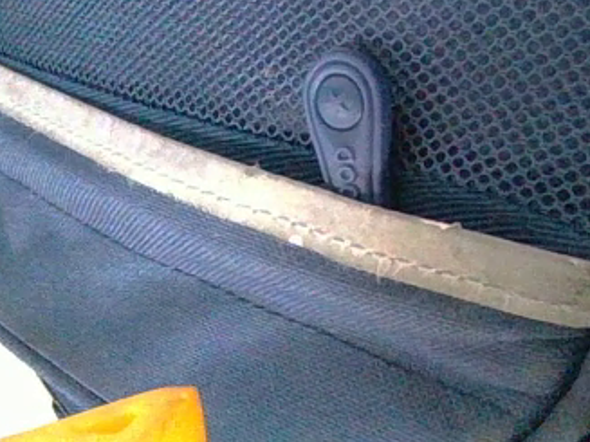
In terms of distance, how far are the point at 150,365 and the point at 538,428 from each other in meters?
0.079

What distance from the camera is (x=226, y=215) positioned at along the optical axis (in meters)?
0.126

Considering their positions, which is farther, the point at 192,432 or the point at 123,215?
the point at 123,215

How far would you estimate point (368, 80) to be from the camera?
0.340 ft

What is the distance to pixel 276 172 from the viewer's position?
4.80 inches

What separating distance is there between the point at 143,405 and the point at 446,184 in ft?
0.163

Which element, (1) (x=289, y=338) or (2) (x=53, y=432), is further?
(1) (x=289, y=338)

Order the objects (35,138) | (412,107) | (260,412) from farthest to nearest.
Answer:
(35,138) > (260,412) > (412,107)

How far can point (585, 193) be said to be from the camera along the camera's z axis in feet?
0.293

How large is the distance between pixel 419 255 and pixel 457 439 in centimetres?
2.8

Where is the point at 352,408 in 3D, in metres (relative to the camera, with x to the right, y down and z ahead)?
(0.009, 0.030, 0.116)

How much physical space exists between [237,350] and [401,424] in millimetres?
34

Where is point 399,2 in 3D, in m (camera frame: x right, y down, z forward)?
(0.016, -0.033, 0.105)

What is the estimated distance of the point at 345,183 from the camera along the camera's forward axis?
4.29 inches

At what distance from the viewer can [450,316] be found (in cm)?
10.0

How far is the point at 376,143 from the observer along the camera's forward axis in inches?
4.11

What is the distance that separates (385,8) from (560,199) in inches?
1.59

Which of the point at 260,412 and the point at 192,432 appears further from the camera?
the point at 260,412

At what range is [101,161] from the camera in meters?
0.150

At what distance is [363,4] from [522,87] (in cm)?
3.0

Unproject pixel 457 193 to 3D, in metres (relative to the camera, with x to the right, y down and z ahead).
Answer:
(0.024, -0.004, 0.101)

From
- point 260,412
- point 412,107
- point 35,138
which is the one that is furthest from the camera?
point 35,138

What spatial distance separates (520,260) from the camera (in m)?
0.093
